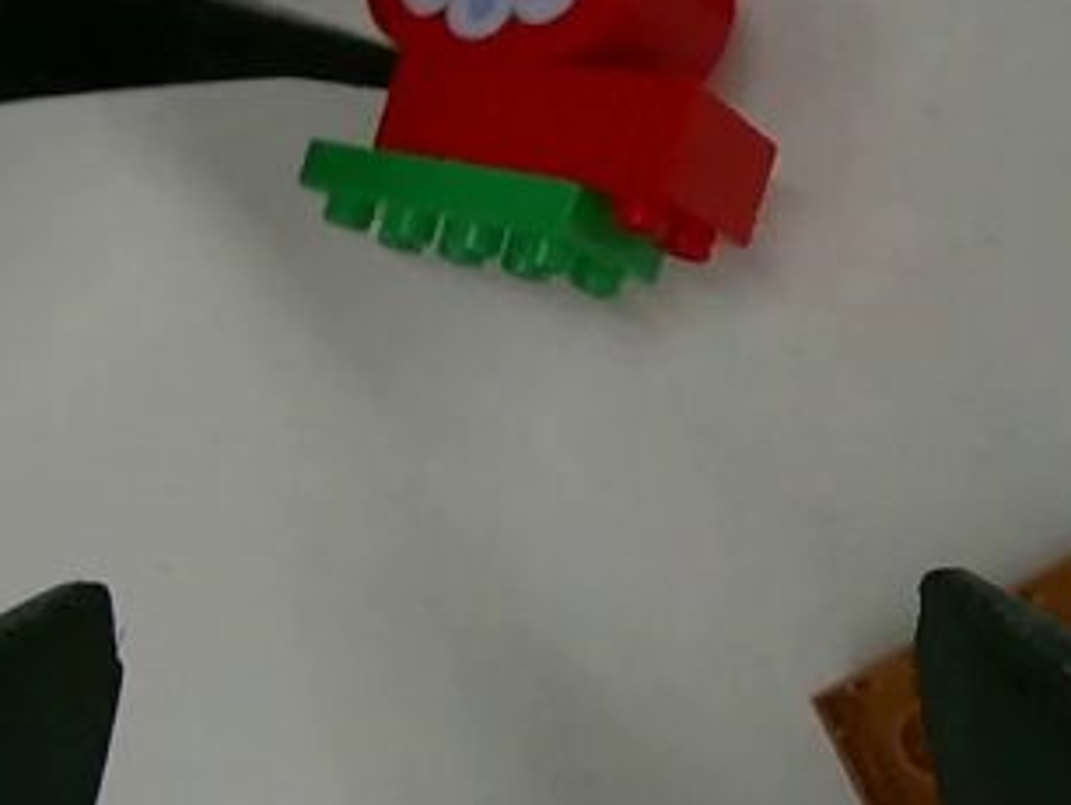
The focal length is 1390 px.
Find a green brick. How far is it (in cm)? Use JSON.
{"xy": [474, 215], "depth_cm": 23.4}
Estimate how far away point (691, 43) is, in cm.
24.5
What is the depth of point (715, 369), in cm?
27.0
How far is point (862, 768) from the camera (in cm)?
23.9
